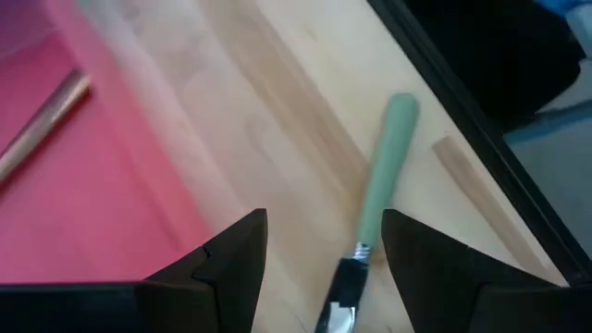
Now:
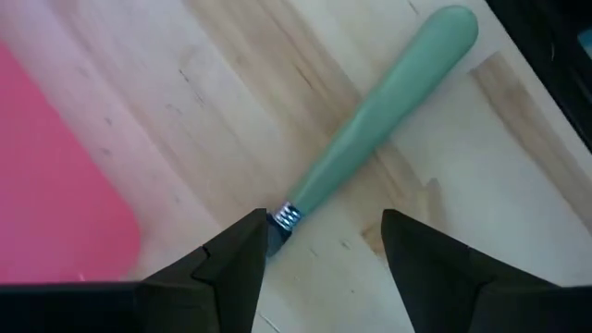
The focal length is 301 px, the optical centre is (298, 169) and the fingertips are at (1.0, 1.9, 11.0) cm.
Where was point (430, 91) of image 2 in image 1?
[404, 155]
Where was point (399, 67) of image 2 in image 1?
[387, 141]
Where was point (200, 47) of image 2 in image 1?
[260, 115]
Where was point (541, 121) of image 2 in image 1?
[479, 182]
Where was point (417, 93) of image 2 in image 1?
[399, 158]
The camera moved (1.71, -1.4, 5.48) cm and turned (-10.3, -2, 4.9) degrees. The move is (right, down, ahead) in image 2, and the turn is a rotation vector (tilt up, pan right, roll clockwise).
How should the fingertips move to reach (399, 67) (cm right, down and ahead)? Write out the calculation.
In image 1: (387, 141)
Lens distortion: small
Without the rotation = (387, 141) rotated by (10.3, 2, -4.9) degrees = (397, 76)
Parallax in y = 76 - 67 = 9 px, too small to triangulate
Depth by eye ≈ 10.7 cm
Right of the camera = (x - centre x) × depth / focal length = (399 - 298) × 10.7 / 301 = 3.6 cm
Down from the camera = (y - centre y) × depth / focal length = (67 - 169) × 10.7 / 301 = -3.6 cm
From the fingertips = (right, down, depth) - fingertips = (3.6, -3.6, 10.7) - (1.0, 1.9, 11.0) = (2.6, -5.5, -0.3) cm
Between the fingers? no
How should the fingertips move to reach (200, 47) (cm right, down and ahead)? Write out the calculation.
In image 1: (260, 115)
Lens distortion: small
Without the rotation = (260, 115) rotated by (10.3, 2, -4.9) degrees = (262, 60)
Parallax in x = 262 - 200 = 62 px
Pixels from centre = 262 - 298 = -36 px
Depth = (focal length × move right - pixels from centre × move ahead) / parallax = (301 × 1.71 - (-36) × 5.48) / 62 = (514.71 - (-197.28)) / 62 = 711.99 / 62 = 11.5 cm
Right of the camera = (x - centre x) × depth / focal length = (200 - 298) × 11.5 / 301 = -3.7 cm
Down from the camera = (y - centre y) × depth / focal length = (47 - 169) × 11.5 / 301 = -4.7 cm
From the fingertips = (right, down, depth) - fingertips = (-3.7, -4.7, 11.5) - (1.0, 1.9, 11.0) = (-4.7, -6.6, 0.5) cm
Between the fingers? no
